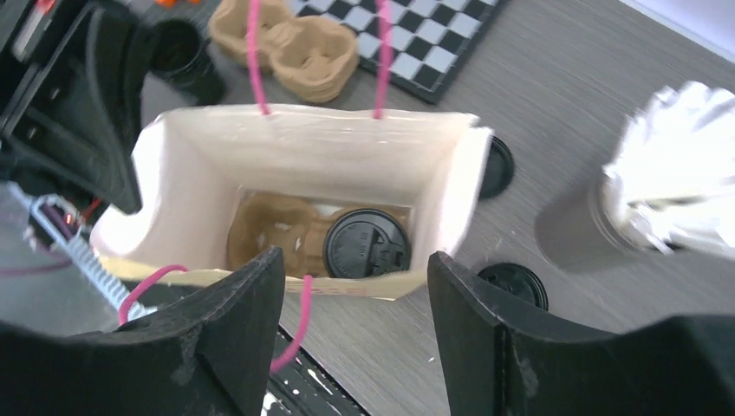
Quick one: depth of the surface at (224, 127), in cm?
30.1
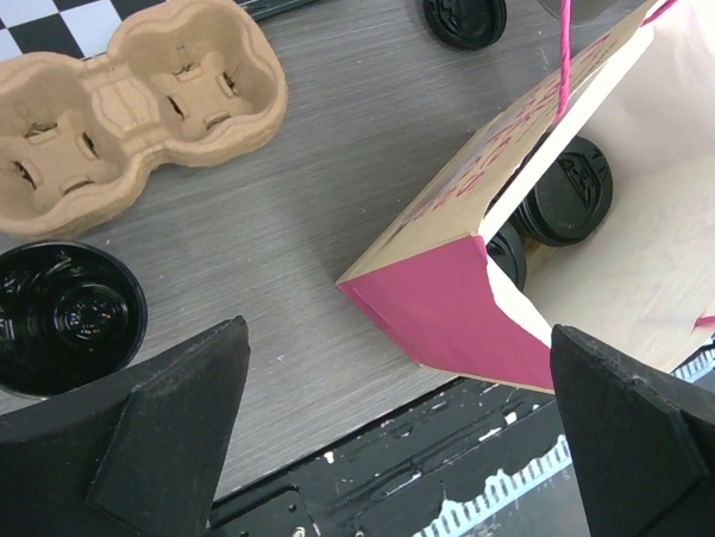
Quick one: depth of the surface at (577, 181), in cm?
38.5
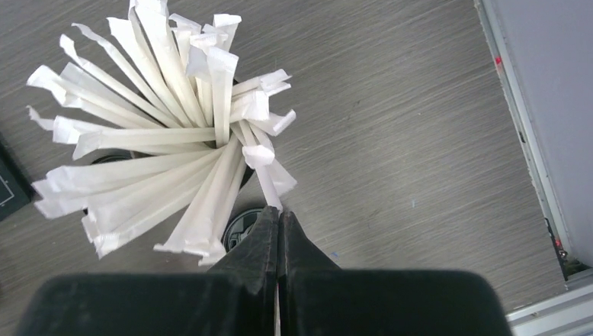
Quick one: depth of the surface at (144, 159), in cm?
22.9
